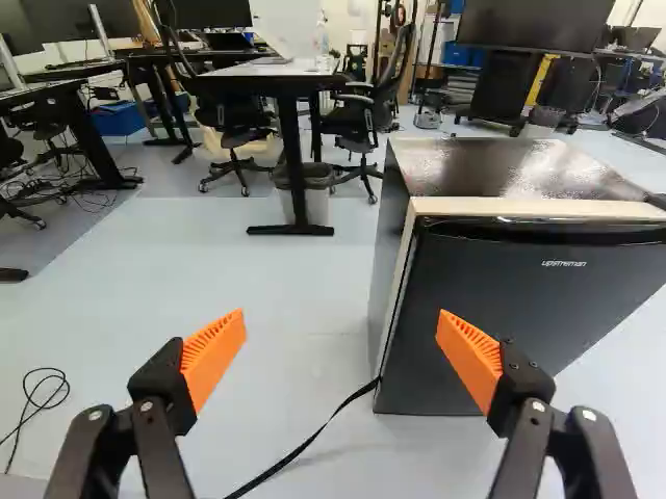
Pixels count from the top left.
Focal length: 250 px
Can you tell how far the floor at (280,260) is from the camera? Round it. Maybe 145 cm.
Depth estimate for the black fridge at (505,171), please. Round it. It's about 48 cm away.
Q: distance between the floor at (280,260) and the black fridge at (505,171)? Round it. It comes to 120 cm.
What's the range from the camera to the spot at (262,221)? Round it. Looks like 174 cm.
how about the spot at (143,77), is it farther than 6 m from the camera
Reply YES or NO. NO
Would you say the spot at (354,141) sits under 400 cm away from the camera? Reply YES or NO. YES
